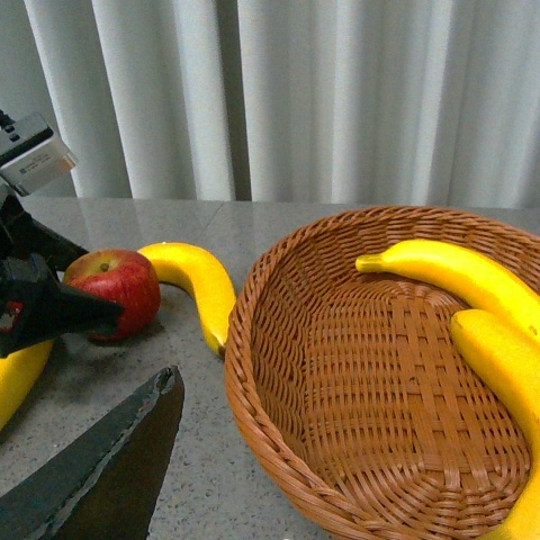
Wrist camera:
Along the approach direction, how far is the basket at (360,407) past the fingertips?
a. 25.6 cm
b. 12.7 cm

b

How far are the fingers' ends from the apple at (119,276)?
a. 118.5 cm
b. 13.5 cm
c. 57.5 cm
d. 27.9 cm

d

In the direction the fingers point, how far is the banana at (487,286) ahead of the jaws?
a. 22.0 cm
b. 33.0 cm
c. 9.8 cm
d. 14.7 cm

a

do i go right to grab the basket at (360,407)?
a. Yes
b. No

a

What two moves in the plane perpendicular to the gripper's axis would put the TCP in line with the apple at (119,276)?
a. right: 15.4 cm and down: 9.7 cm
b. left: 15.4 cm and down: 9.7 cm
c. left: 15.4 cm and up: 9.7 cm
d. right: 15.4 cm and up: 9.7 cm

b

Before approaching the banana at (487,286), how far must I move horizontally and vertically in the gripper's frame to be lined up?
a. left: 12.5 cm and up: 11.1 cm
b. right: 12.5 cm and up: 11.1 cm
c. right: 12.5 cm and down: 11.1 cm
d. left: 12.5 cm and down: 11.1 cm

c

